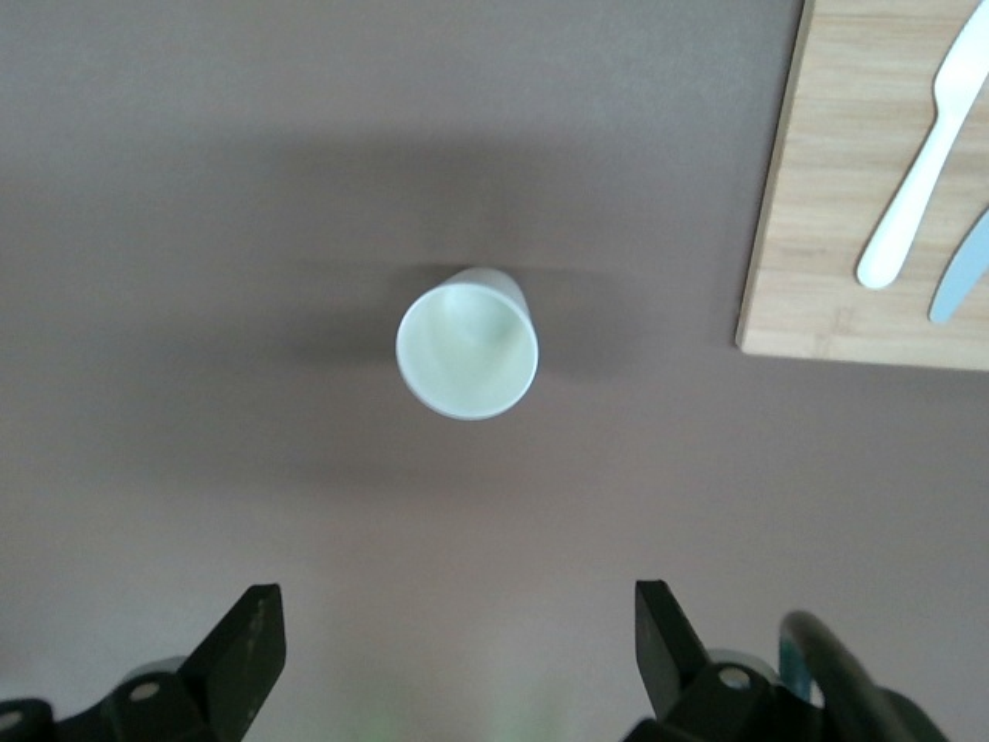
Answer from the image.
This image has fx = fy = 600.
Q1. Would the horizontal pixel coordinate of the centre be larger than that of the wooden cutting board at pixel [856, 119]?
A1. No

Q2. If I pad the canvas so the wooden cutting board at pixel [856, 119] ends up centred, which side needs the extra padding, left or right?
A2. Right

